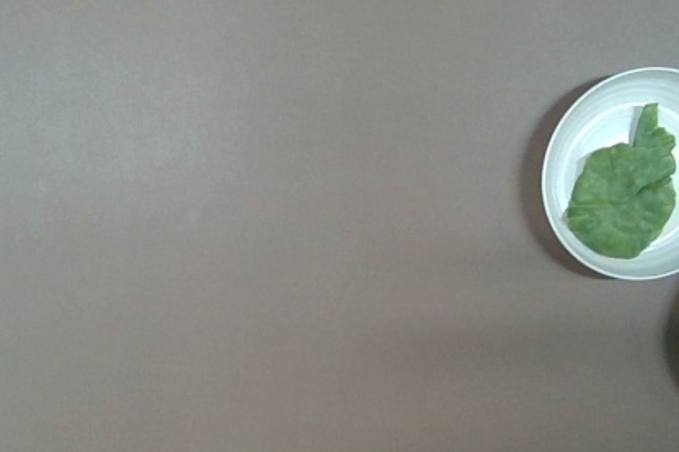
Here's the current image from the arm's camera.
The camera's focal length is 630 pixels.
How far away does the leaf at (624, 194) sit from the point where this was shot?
23.6 inches
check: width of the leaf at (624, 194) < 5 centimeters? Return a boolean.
false
